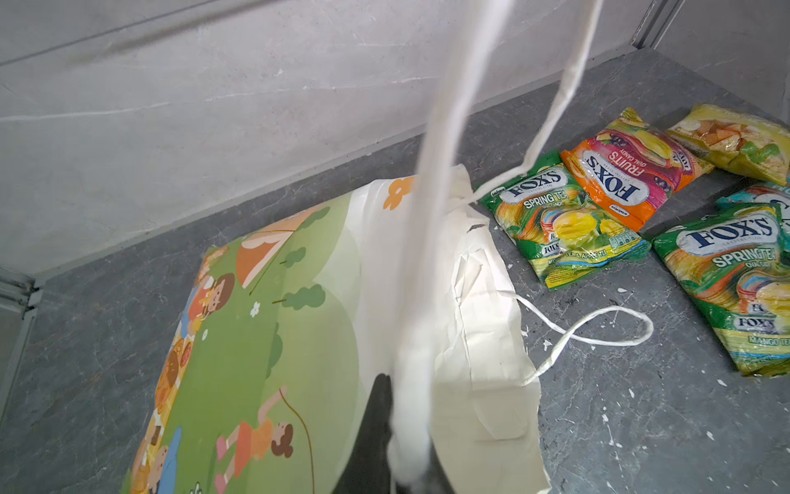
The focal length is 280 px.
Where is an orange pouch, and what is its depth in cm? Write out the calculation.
Position in the image: (632, 167)
Edge pixels: (592, 198), (666, 136)
Size in pixels = √((666 - 592)² + (198 - 136)²) = 97 px
Real size ≈ 12.5 cm
Depth = focal length × real size / size in pixels = 280 × 12.5 / 97 = 36.1 cm
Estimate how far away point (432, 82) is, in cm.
45.5
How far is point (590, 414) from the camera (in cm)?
26.4
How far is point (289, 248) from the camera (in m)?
0.191
